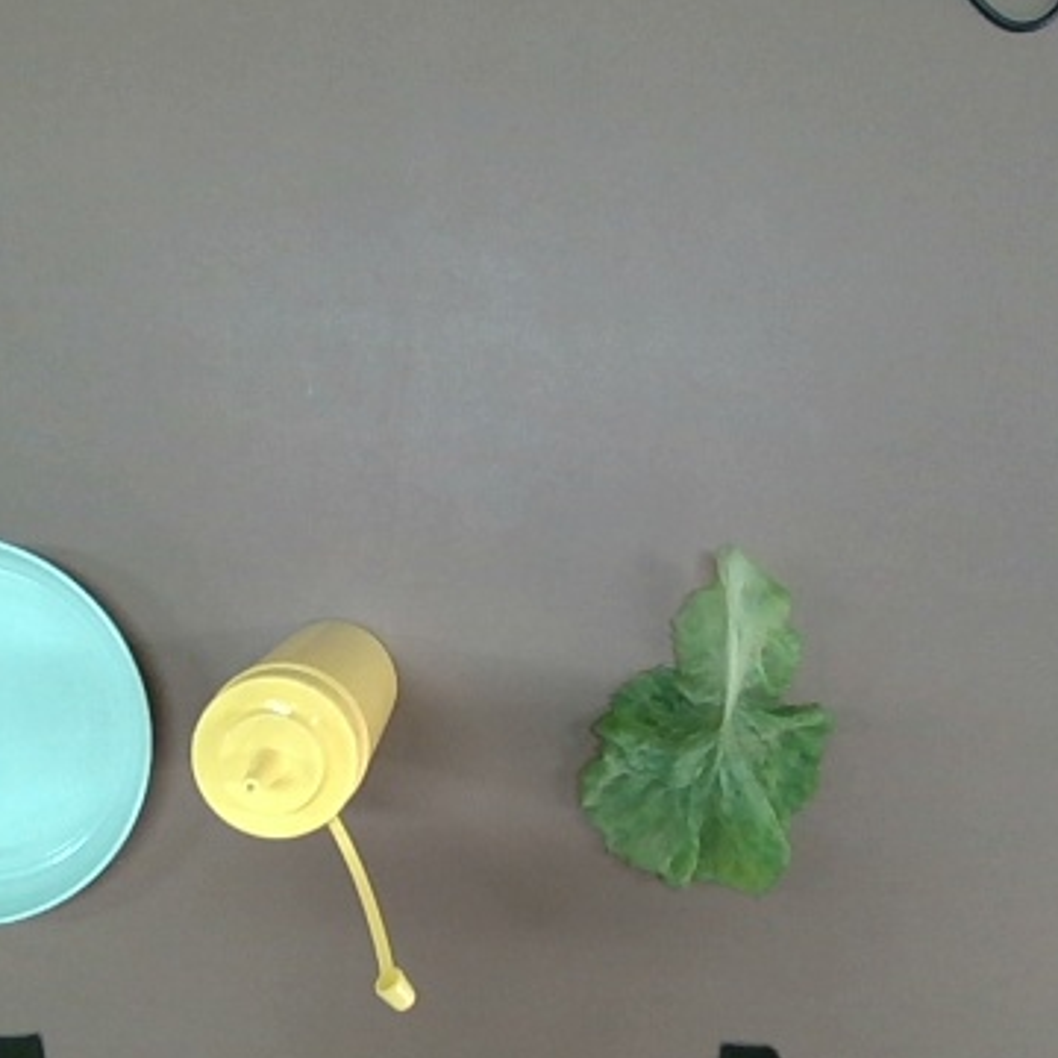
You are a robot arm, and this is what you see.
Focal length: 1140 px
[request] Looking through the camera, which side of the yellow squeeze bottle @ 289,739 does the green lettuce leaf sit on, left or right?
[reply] Right.
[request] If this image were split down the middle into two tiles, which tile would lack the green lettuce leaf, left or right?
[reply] Left.
